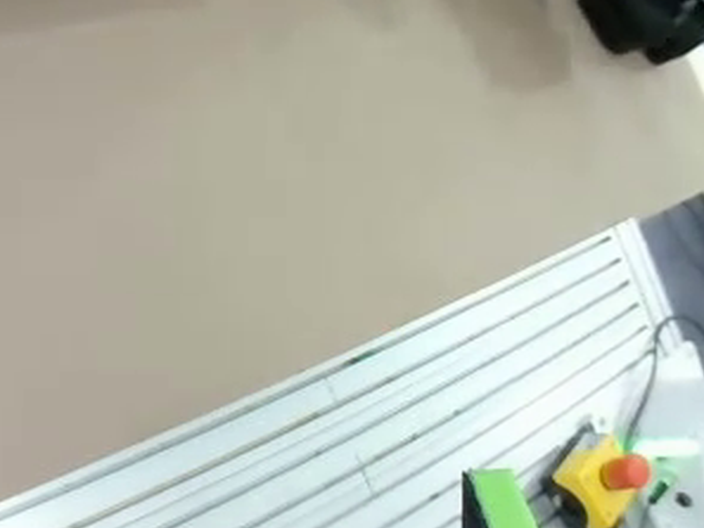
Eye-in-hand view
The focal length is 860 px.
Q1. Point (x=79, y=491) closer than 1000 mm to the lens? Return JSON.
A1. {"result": true}

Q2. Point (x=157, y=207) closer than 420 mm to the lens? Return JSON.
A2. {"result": false}

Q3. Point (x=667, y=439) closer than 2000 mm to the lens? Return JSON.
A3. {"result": true}

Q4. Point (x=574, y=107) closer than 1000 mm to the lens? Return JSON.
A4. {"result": true}

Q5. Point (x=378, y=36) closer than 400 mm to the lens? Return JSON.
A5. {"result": false}

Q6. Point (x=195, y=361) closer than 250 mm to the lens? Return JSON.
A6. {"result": false}

